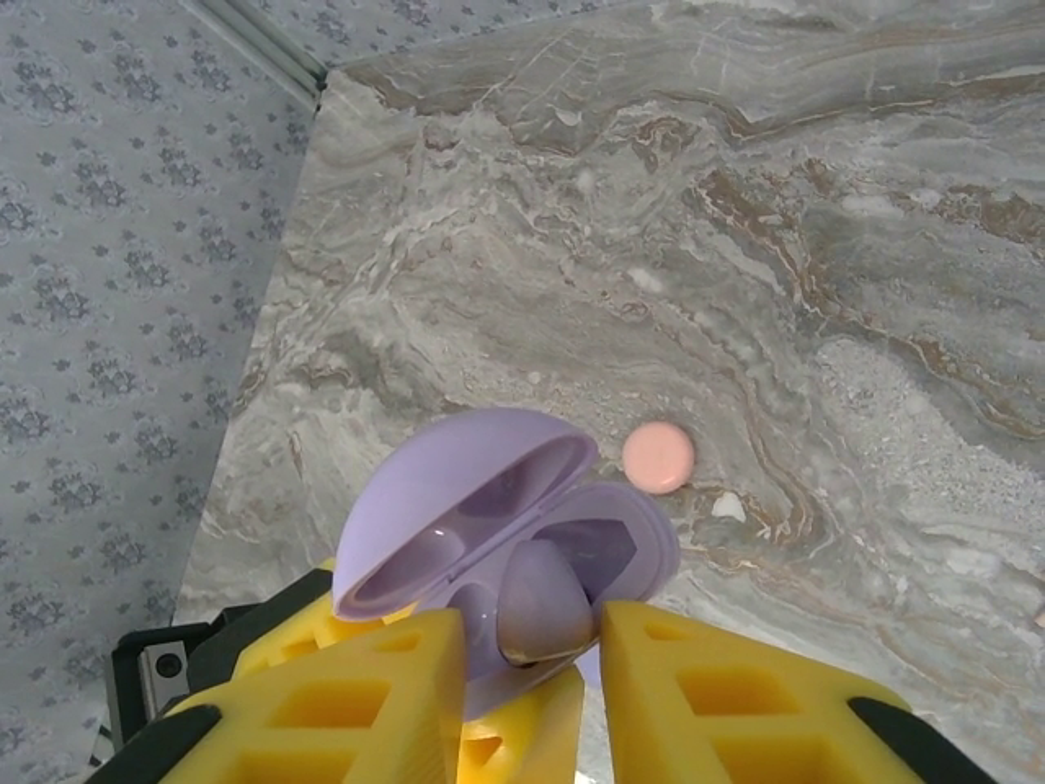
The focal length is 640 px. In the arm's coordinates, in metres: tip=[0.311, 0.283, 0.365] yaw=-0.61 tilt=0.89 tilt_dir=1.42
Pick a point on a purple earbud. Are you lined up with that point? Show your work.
Purple earbud: at (544, 596)
Where the gripper would land if lowered straight down: (531, 634)
Gap right in the image ≈ 0.003 m
Gap up in the image ≈ 0.006 m
Image right, in the arm's axes = (cos(yaw), sin(yaw)) = (cos(-0.61), sin(-0.61)) = (0.820, -0.573)
Image up, in the arm's axes = (-sin(yaw), cos(yaw)) = (0.573, 0.820)
Move = gap right × image right + gap up × image up = 0.003 × (0.820, -0.573) + 0.006 × (0.573, 0.820) = (0.006, 0.003) m
Goal = tip + move = (0.311, 0.283) + (0.006, 0.003) = (0.317, 0.286) m
Length of the move = √(0.006² + 0.003²) = 0.007 m
Lined up (within 0.02 m)? 0.007 < 0.02, so yes
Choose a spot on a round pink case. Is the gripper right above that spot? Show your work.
Round pink case: at (658, 458)
Where the gripper would land if lowered straight down: (531, 634)
Gap right in the image ≈ -0.079 m, after correcting for the viewing angle (in raw pixels, the point is right of the landing spot)
Gap up in the image ≈ 0.101 m
Image right, in the arm's axes = (cos(yaw), sin(yaw)) = (cos(-0.61), sin(-0.61)) = (0.820, -0.573)
Image up, in the arm's axes = (-sin(yaw), cos(yaw)) = (0.573, 0.820)
Move = gap right × image right + gap up × image up = -0.079 × (0.820, -0.573) + 0.101 × (0.573, 0.820) = (-0.007, 0.128) m
Goal = tip + move = (0.311, 0.283) + (-0.007, 0.128) = (0.304, 0.411) m
Length of the move = √((-0.007)² + 0.128²) = 0.128 m
Lined up (within 0.02 m)? 0.128 ≥ 0.02, so no
